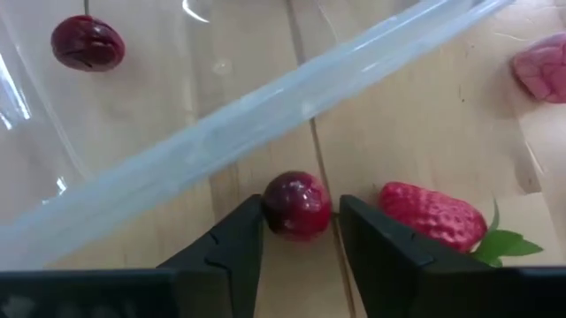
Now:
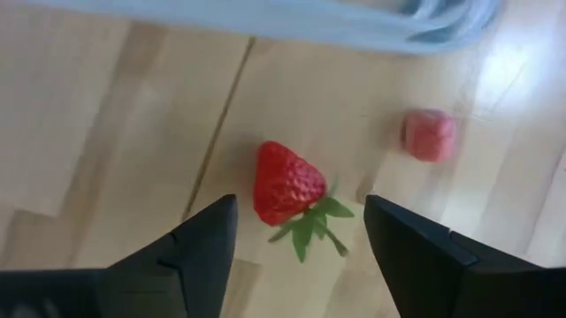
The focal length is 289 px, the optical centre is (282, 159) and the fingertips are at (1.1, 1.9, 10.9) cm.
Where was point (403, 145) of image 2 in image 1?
[534, 98]
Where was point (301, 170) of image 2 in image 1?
[443, 204]
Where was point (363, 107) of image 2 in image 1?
[457, 91]
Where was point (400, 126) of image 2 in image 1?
[513, 83]
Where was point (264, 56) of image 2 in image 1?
[330, 120]
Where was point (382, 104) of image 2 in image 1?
[475, 75]
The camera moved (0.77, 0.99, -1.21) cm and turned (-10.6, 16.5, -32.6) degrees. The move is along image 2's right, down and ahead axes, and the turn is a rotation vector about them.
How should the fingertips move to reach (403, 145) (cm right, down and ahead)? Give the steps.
Match in image 1: (534, 98)
Lens distortion: small, but the parallax is too slight for a reliable depth
Estimated depth ~ 16.0 cm
Right of the camera = (x - centre x) * depth / focal length = (403 - 282) * 16.0 / 289 = 6.7 cm
Down from the camera = (y - centre y) * depth / focal length = (145 - 159) * 16.0 / 289 = -0.8 cm
From the fingertips = (right, down, depth) - fingertips = (6.7, -0.8, 16.0) - (1.1, 1.9, 10.9) = (5.6, -2.7, 5.1) cm
Would the fingertips close on that exact spot? no
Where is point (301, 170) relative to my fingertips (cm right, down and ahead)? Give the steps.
Match in image 1: (443, 204)
Lens distortion: small
Corrected for the turn = (443, 204) rotated by (10.6, -16.5, 32.6) degrees = (319, 199)
Shift in y = 199 - 170 = 29 px
Pixels from centre = 199 - 159 = 40 px
Depth = (focal length * move down - pixels from centre * move ahead) / shift = (289 * 0.99 - 40 * (-1.21)) / 29 = (286.11 - (-48.4)) / 29 = 334.51 / 29 = 11.5 cm
Right of the camera = (x - centre x) * depth / focal length = (301 - 282) * 11.5 / 289 = 0.8 cm
Down from the camera = (y - centre y) * depth / focal length = (170 - 159) * 11.5 / 289 = 0.4 cm
From the fingertips = (right, down, depth) - fingertips = (0.8, 0.4, 11.5) - (1.1, 1.9, 10.9) = (-0.3, -1.5, 0.6) cm
Would the fingertips close on that exact spot? maybe
